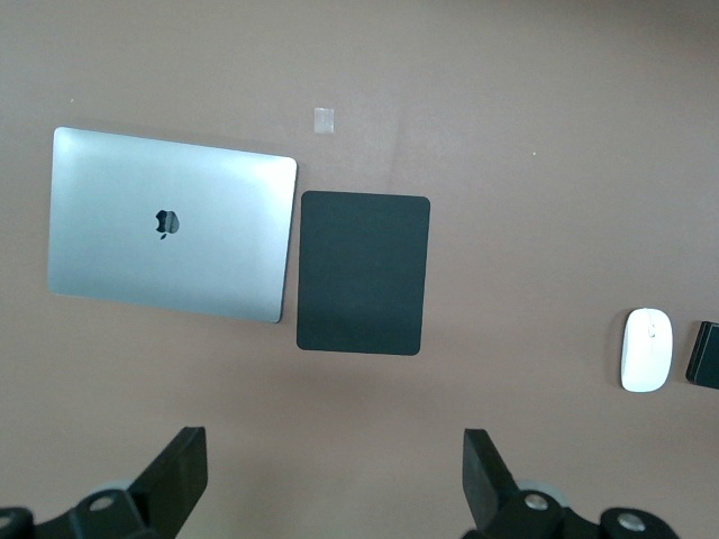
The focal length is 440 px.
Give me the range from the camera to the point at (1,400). Approx. 23.3 inches
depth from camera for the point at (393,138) Approx. 21.3 inches
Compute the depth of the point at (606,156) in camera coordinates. Approx. 21.3 inches
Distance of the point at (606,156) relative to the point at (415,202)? Approx. 9.7 inches
